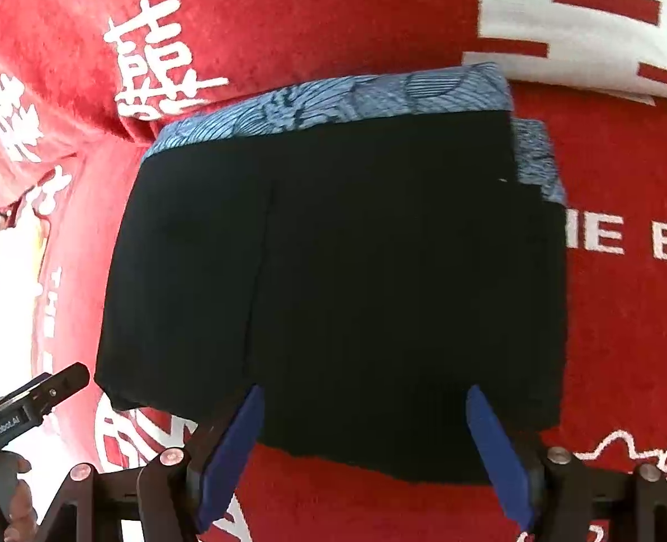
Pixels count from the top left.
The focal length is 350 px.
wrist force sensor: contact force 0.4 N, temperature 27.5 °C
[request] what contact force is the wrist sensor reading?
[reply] 0.4 N
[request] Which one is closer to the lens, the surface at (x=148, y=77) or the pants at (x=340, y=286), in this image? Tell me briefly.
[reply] The pants at (x=340, y=286).
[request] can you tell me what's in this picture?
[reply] a folded black garment with a patterned blue-grey edge lies on red cloth with white lettering and designs, with a gripper's two blue-padded fingers reaching in from the bottom.
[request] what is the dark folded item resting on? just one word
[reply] cloth
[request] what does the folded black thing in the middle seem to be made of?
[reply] it looks like it's made of soft fabric.
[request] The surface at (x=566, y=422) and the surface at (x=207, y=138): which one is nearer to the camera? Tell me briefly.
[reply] Closer: the surface at (x=566, y=422)
